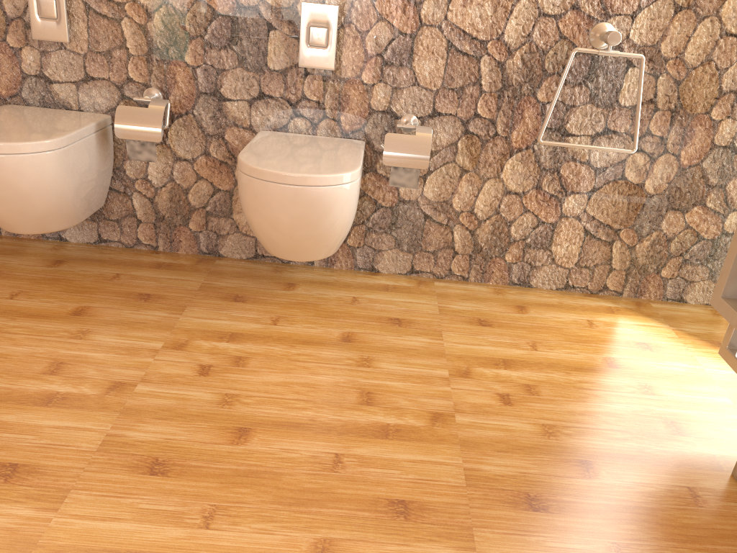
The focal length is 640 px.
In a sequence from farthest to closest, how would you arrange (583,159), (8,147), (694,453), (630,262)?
(630,262) → (583,159) → (8,147) → (694,453)

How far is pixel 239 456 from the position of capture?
1.46m

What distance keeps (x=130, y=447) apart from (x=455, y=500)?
2.43 ft

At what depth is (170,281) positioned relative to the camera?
7.31ft

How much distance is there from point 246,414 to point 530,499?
705mm

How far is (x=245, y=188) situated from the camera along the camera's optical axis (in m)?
1.84

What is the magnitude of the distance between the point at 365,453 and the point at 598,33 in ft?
4.91

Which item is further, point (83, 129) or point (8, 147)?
point (83, 129)

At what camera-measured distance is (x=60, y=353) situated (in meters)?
1.76

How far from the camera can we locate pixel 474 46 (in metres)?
2.09

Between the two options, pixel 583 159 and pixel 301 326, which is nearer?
pixel 301 326

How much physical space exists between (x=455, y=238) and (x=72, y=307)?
1324 millimetres

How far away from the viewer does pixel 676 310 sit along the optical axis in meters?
2.41

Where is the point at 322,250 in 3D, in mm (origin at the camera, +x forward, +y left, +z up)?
(2011, 144, 83)

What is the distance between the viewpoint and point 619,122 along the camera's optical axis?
217 centimetres

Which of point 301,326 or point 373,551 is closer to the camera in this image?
point 373,551

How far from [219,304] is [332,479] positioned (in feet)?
2.90

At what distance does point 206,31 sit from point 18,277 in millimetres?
1035

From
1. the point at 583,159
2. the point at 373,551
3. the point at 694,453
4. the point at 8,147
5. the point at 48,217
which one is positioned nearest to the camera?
the point at 373,551

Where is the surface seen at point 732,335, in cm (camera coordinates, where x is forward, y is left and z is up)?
(167, -95, -16)

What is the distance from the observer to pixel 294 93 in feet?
7.10

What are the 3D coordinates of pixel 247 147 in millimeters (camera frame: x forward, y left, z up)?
(1977, 373, 400)

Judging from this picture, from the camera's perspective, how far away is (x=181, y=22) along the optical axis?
2.08m
